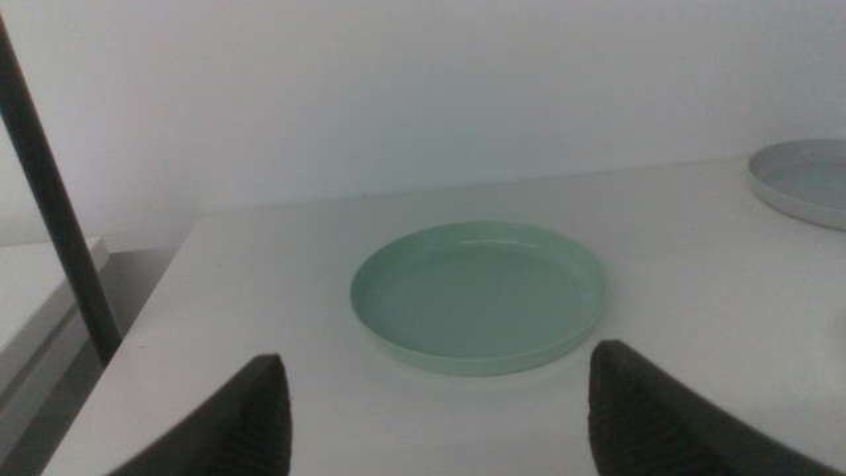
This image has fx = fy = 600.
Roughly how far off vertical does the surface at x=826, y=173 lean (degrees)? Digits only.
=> 89
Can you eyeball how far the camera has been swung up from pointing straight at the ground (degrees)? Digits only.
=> 64
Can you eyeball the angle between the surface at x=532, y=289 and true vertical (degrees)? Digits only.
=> 90
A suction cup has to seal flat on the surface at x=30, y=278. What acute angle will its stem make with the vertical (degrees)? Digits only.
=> 0
